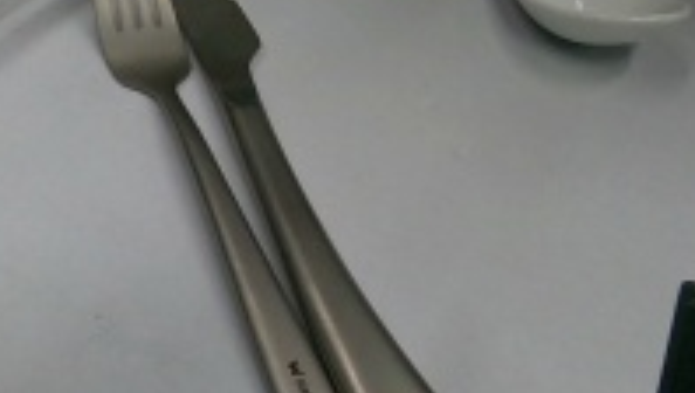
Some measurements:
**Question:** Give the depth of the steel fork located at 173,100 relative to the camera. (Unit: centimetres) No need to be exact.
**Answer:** 20 centimetres or so.

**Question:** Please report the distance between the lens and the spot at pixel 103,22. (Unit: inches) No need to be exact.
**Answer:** It's roughly 9 inches from the lens.

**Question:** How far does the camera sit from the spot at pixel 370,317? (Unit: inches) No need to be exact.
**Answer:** 7 inches, roughly.

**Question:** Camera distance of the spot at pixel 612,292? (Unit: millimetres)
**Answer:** I'd say 190 millimetres.

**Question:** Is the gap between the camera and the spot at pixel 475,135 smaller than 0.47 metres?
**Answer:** Yep

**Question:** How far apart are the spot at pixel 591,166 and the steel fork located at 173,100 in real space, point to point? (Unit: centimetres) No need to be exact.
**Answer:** Close to 11 centimetres.

